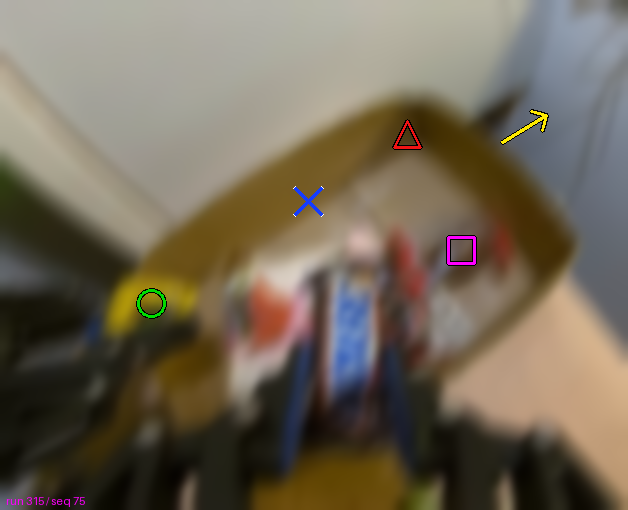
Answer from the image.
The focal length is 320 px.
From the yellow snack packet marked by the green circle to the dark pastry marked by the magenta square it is 18 centimetres.
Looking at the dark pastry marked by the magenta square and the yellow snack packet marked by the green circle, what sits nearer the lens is the yellow snack packet.
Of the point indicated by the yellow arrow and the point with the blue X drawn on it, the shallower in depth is the point with the blue X drawn on it.
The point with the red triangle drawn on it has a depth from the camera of 25 centimetres.
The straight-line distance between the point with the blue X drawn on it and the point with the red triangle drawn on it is 10 centimetres.
